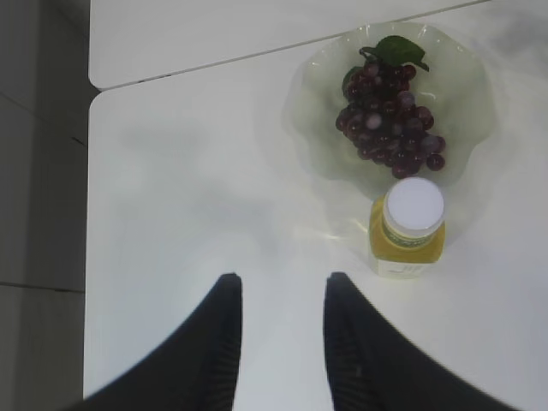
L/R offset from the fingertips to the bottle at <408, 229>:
Right 88 millimetres.
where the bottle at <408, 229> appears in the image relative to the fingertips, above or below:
Above.
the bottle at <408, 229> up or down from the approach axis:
Down.
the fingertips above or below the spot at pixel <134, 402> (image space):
Above.
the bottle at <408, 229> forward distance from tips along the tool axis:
159 millimetres.
